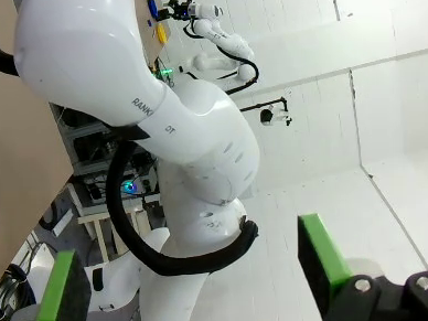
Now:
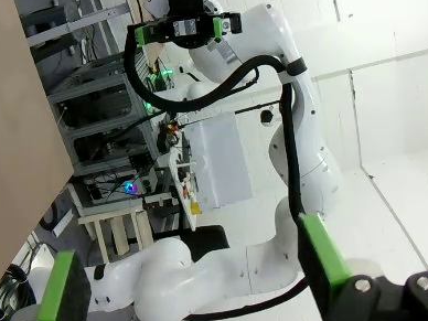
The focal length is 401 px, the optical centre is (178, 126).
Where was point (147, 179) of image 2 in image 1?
[147, 178]
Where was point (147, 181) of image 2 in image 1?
[147, 180]
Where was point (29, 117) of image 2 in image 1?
[28, 117]
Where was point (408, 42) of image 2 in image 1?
[408, 41]
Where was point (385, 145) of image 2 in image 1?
[385, 144]
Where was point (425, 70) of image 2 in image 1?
[424, 69]
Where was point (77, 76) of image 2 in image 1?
hidden
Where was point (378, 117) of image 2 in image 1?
[378, 116]
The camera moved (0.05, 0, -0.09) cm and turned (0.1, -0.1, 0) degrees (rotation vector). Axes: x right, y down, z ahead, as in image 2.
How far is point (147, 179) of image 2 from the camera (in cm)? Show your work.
Match in image 1: (147, 178)
Lens distortion: small
Corrected for the turn = (147, 178) rotated by (-0.1, 0.1, 0) degrees = (148, 179)
Shift in x = 148 - 147 = 1 px, too small to triangulate
Depth ≈ 273.1 cm
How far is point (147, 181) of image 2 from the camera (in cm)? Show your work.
Match in image 1: (147, 180)
Lens distortion: small
Corrected for the turn = (147, 180) rotated by (-0.1, 0.1, 0) degrees = (148, 181)
Shift in x = 148 - 147 = 1 px, too small to triangulate
Depth ≈ 274.4 cm
